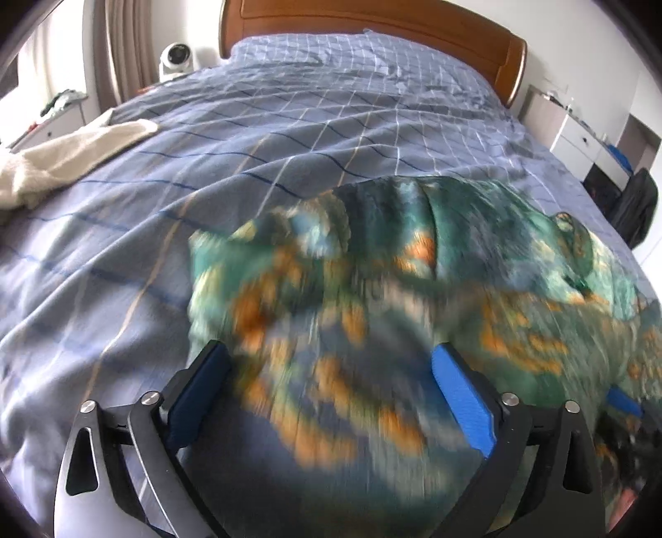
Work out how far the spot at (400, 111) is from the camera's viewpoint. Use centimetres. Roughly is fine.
approximately 38 centimetres

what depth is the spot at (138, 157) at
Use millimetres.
approximately 195 millimetres

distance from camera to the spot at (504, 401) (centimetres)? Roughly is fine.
approximately 6 centimetres

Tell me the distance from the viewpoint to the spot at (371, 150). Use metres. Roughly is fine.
approximately 0.24 metres

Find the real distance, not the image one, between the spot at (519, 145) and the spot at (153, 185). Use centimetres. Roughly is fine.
approximately 78 centimetres

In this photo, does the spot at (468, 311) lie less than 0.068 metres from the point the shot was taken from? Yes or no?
no

